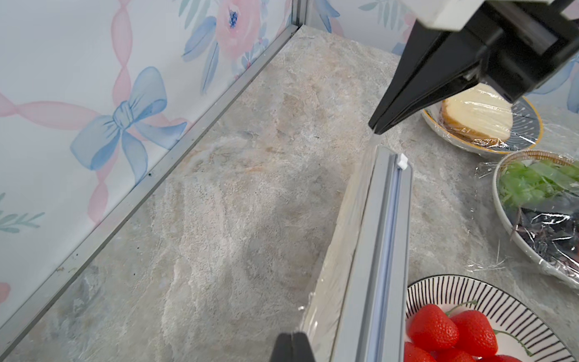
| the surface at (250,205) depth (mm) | 370 |
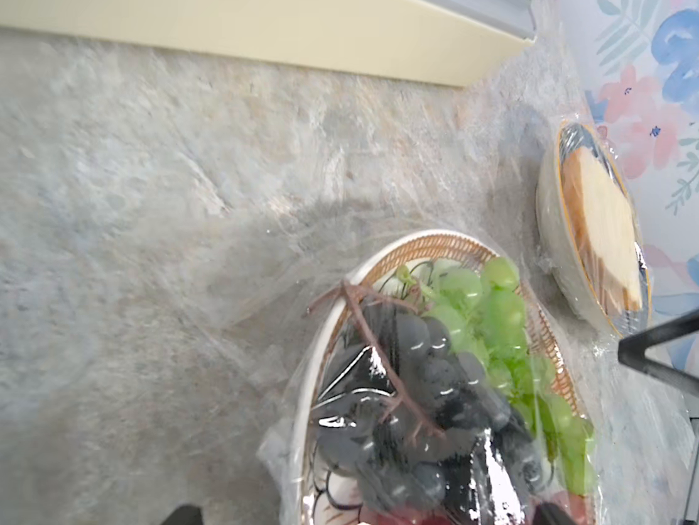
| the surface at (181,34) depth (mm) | 160 |
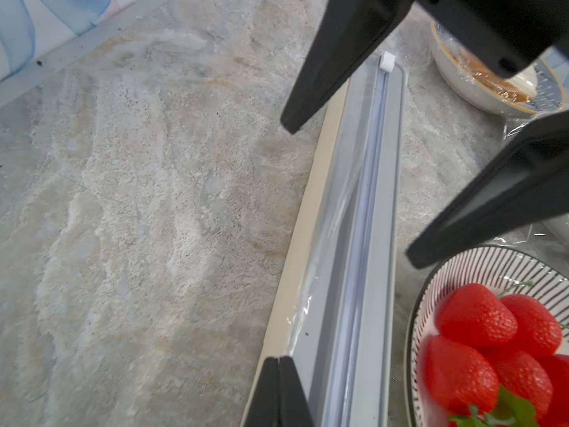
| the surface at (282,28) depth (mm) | 332 |
